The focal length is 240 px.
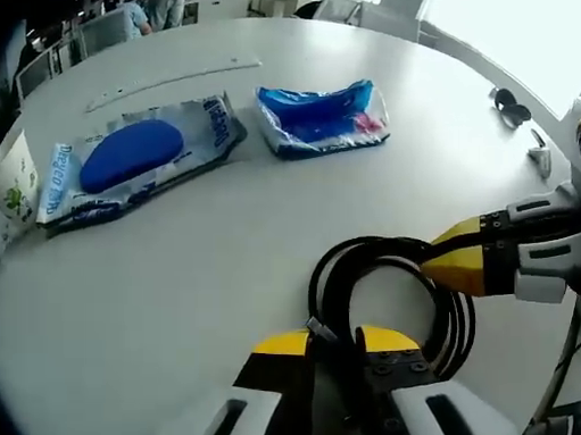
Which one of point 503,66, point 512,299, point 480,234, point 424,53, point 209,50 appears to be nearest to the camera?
point 480,234

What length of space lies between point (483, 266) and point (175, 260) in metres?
0.182

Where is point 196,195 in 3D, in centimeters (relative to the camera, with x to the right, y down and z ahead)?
(-7.1, -1.6, 17.1)

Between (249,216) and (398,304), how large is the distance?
117 millimetres

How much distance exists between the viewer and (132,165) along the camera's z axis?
168 mm

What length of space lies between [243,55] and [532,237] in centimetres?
47.3

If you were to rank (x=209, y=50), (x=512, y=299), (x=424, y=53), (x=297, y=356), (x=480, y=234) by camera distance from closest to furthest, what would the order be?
1. (x=297, y=356)
2. (x=480, y=234)
3. (x=512, y=299)
4. (x=209, y=50)
5. (x=424, y=53)

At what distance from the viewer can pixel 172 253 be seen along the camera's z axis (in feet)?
0.468

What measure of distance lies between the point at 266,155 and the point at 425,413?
7.97 inches

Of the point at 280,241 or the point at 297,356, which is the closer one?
the point at 297,356

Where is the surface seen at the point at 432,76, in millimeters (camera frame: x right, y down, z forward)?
(369, -397, 491)

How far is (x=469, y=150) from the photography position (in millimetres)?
273

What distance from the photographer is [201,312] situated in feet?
0.407

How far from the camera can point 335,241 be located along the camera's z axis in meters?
0.161

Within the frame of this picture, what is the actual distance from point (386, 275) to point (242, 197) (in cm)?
11.5

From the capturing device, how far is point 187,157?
0.182 metres

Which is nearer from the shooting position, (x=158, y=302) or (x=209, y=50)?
(x=158, y=302)

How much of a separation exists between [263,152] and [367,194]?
3.80 inches

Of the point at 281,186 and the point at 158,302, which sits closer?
the point at 158,302

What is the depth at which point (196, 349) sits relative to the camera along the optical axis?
0.366 feet

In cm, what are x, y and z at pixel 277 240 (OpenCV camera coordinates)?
(-0.8, 1.5, 15.7)

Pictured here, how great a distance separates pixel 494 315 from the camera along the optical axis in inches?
5.20

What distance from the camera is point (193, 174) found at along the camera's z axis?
0.600 ft
